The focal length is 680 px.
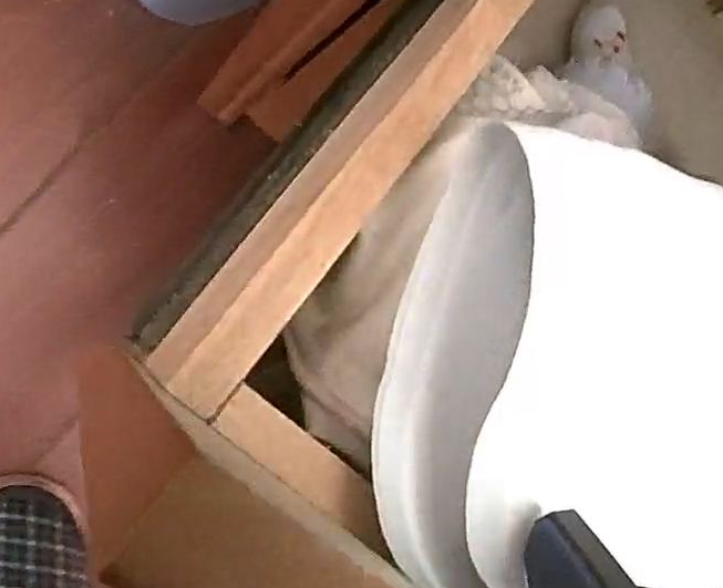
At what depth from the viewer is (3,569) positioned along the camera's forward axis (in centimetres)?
34.1

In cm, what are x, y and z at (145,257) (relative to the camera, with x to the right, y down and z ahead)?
(-14.3, -2.5, 43.6)

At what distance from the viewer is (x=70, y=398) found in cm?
41.4

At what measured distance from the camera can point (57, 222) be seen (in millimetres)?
411

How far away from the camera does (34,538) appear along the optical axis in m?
0.36

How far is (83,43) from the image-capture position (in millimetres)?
416

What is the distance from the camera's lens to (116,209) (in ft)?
1.40

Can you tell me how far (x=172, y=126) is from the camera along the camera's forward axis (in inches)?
17.44

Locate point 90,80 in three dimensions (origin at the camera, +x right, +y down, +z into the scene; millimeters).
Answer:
(-179, -147, 419)

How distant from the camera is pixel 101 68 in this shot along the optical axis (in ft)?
1.39

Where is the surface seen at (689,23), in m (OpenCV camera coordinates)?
(0.156, -0.124, 0.273)

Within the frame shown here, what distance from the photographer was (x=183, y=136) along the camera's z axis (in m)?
0.45

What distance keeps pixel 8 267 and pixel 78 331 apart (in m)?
0.06
